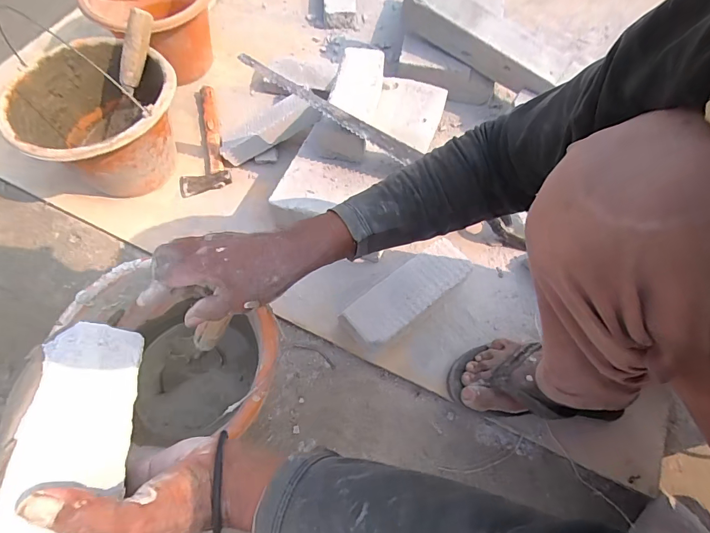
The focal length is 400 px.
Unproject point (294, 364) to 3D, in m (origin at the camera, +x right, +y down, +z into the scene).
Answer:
(-0.093, 0.151, 0.611)

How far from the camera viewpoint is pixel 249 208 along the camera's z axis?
2.289 feet

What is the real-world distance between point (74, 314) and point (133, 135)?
0.932 feet

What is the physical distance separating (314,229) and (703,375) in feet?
1.016

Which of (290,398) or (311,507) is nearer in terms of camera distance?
(311,507)

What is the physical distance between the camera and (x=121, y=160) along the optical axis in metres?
0.639

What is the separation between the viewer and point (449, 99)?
0.821 meters

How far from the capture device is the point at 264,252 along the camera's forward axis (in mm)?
341

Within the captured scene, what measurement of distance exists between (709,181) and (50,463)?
1.334 ft

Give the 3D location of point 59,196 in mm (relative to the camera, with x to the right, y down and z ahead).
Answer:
(-543, -128, 729)

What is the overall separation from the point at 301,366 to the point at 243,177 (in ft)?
1.274

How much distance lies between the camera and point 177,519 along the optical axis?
0.823ft

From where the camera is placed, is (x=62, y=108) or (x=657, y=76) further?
(x=62, y=108)

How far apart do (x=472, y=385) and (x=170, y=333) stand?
1.409ft

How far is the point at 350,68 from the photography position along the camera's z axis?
2.264ft

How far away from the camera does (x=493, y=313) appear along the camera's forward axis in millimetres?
644

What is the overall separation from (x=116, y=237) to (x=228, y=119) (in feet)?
1.044

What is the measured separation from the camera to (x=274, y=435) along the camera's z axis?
1.837 feet

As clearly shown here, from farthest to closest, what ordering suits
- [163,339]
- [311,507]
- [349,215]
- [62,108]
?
[62,108]
[163,339]
[349,215]
[311,507]

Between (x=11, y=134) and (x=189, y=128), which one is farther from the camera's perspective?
(x=189, y=128)

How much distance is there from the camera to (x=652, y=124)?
21.7 centimetres

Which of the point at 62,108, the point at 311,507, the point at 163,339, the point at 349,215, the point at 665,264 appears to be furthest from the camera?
the point at 62,108

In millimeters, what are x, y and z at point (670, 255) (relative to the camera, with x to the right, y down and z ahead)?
(161, -6, 203)
